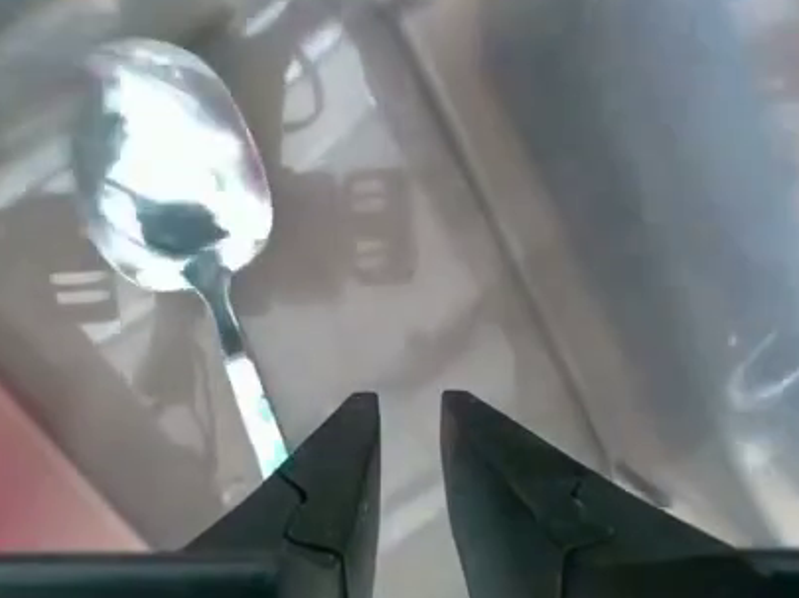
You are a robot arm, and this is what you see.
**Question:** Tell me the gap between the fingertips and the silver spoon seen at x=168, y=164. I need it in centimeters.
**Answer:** 6.8 cm.

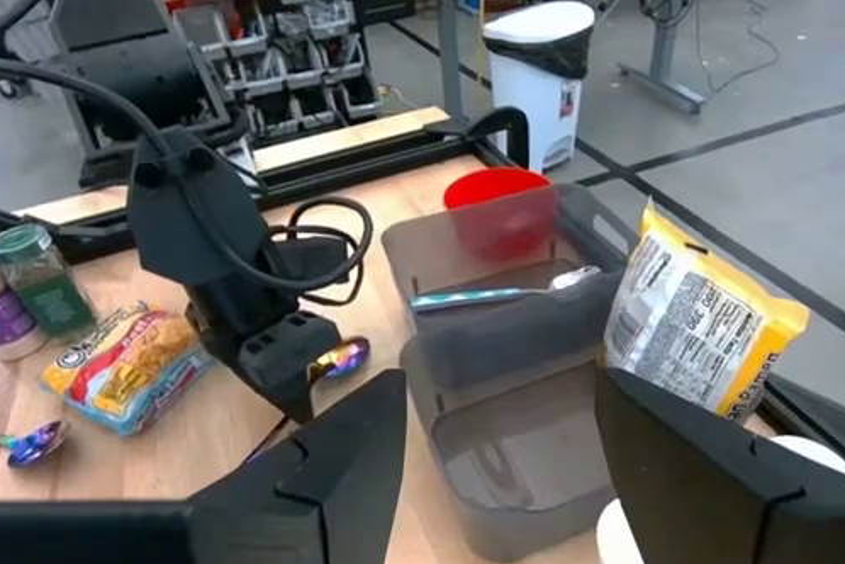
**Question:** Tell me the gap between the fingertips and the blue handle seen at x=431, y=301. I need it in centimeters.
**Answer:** 39.5 cm.

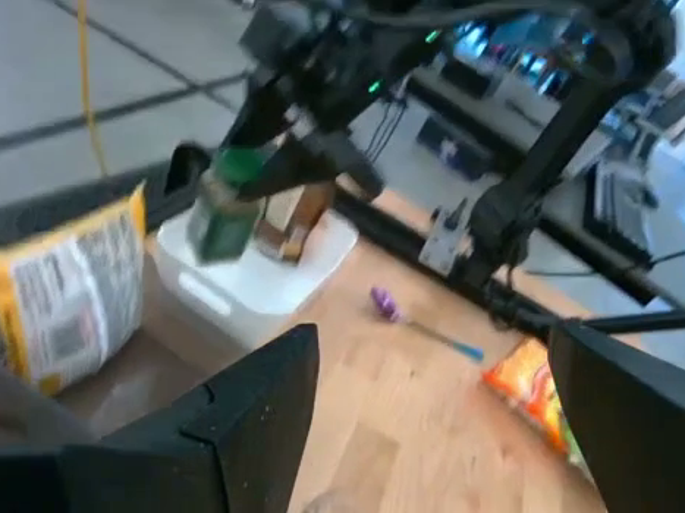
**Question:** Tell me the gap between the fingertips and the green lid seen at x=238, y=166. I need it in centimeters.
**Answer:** 30.7 cm.

